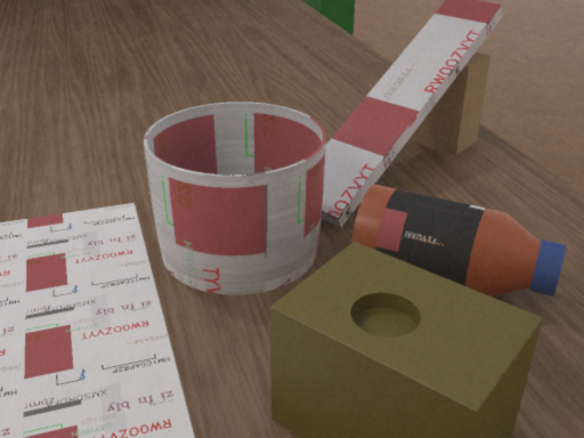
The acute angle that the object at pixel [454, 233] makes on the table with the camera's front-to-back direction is 65°.
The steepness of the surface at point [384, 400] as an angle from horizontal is 90°.
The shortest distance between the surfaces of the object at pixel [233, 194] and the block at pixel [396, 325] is 2.4 inches.
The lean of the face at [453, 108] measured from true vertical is 0°.
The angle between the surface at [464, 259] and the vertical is 19°.
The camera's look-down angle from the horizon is 31°.
